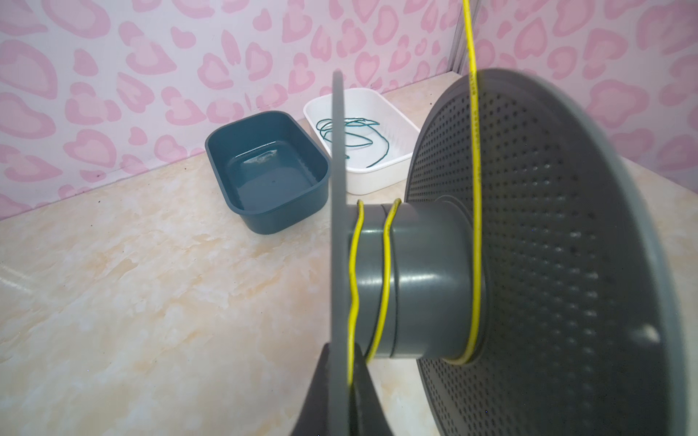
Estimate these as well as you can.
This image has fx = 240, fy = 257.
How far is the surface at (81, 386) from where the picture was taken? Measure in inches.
The surface at (81, 386) sits about 10.8 inches away.
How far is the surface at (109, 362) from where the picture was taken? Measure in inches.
The surface at (109, 362) sits about 11.3 inches away.
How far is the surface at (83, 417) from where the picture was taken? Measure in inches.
The surface at (83, 417) sits about 10.1 inches away.
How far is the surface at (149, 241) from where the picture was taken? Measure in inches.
The surface at (149, 241) sits about 15.5 inches away.
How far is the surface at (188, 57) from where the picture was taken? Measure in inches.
The surface at (188, 57) sits about 17.8 inches away.
